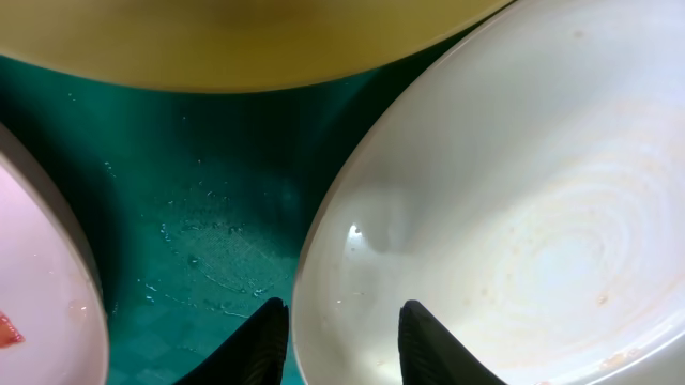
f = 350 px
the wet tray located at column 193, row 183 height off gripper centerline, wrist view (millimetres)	33 up
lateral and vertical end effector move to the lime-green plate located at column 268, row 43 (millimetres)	16 left and 68 up
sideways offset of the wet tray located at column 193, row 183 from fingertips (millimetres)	40 left
